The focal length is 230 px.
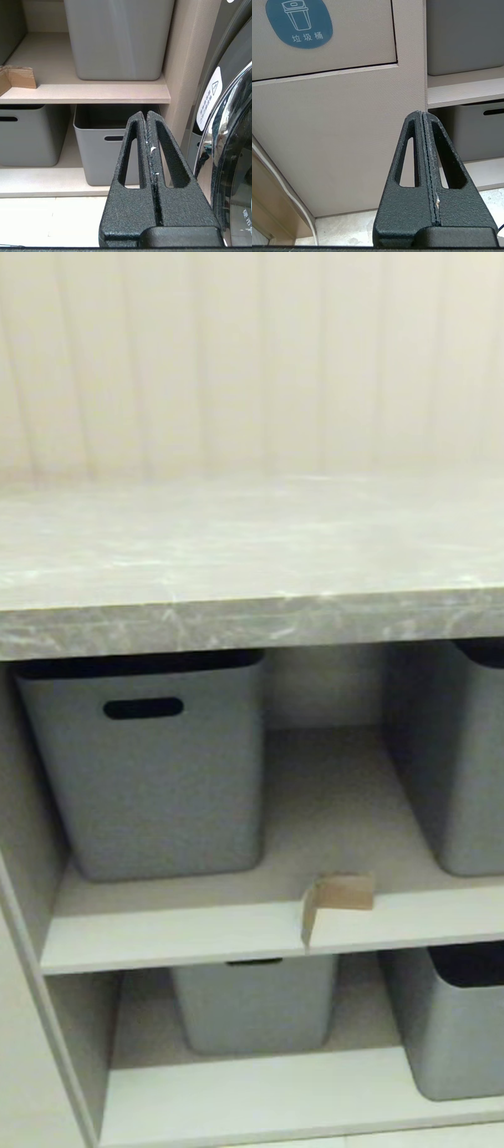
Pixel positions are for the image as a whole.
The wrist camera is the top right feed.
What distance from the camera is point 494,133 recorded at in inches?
29.33

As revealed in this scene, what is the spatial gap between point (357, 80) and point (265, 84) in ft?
0.59

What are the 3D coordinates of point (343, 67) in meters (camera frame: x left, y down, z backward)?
(0.067, -0.117, -0.464)

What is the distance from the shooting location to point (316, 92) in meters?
0.48

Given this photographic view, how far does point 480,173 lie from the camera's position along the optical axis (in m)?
0.81

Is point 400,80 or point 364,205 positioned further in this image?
point 364,205

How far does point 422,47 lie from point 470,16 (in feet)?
0.56

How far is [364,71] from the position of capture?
1.487 feet

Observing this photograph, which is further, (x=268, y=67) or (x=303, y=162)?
(x=303, y=162)

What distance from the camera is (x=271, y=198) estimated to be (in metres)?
0.68

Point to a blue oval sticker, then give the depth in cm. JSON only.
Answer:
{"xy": [299, 22], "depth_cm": 39.8}

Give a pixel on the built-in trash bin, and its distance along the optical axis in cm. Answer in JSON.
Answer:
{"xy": [346, 35], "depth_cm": 41.7}

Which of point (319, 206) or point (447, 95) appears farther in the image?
point (319, 206)

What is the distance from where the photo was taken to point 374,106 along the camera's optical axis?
51.3 centimetres

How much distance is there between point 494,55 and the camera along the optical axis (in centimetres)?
56.9

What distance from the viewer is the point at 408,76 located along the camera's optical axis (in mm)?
463

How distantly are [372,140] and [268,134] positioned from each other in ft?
0.80

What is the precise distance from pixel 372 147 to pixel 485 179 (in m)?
0.47

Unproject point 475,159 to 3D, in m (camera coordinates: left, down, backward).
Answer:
(-0.376, 0.129, -0.844)
